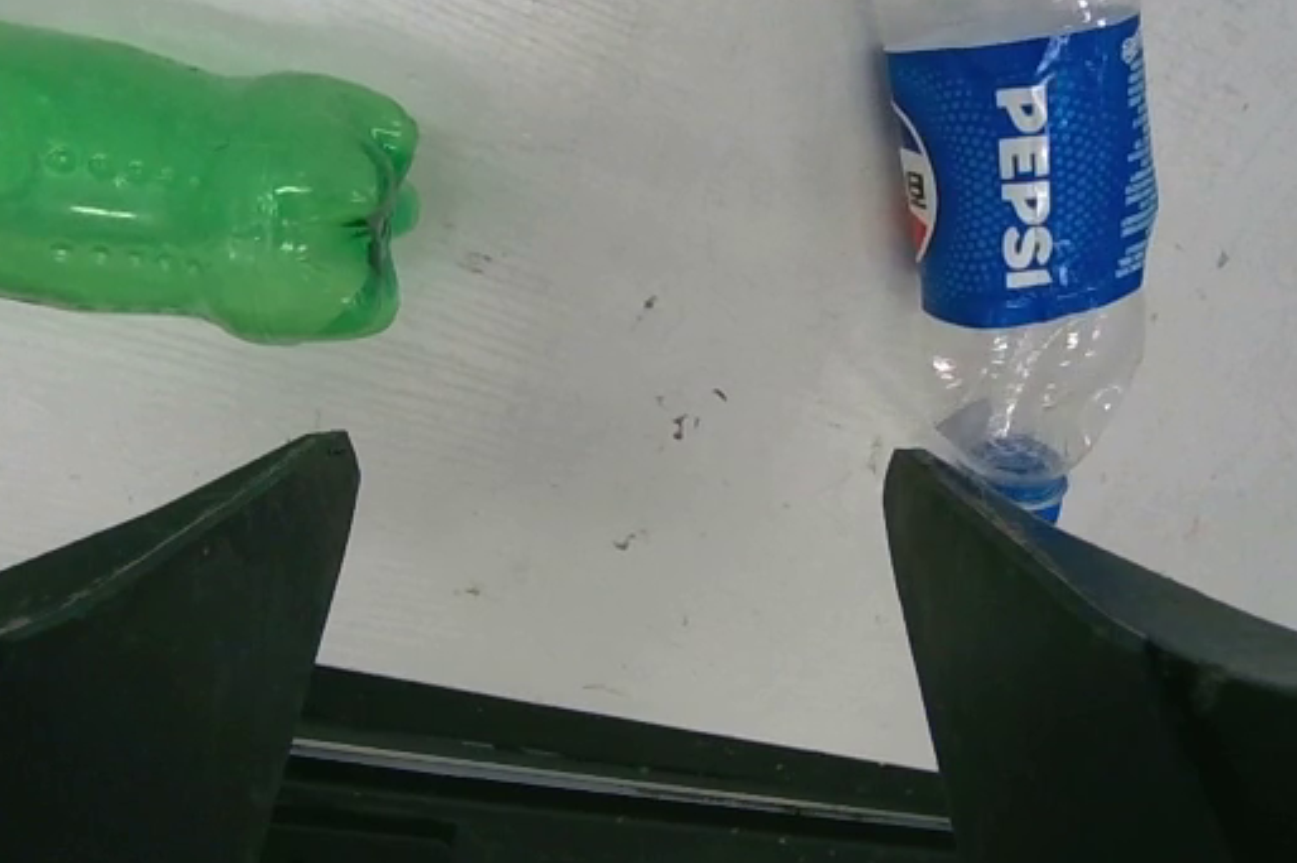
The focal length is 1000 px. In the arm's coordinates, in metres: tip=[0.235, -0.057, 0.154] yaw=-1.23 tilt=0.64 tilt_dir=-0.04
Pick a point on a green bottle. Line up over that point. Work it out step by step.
Green bottle: at (29, 162)
Going straight down, the gripper lands at: (504, 264)
Gap right in the picture ≈ -0.098 m
Gap up in the picture ≈ 0.039 m
Picture right, in the arm's axes = (cos(yaw), sin(yaw)) = (cos(-1.23), sin(-1.23)) = (0.334, -0.942)
Picture up, in the arm's axes = (-sin(yaw), cos(yaw)) = (0.942, 0.334)
Move = gap right × picture right + gap up × picture up = -0.098 × (0.334, -0.942) + 0.039 × (0.942, 0.334) = (0.004, 0.105) m
Target = tip + move = (0.235, -0.057) + (0.004, 0.105) = (0.239, 0.048) m
Length of the move = √(0.004² + 0.105²) = 0.105 m
Lined up before moving (within 0.02 m)? 0.105 ≥ 0.02, so no
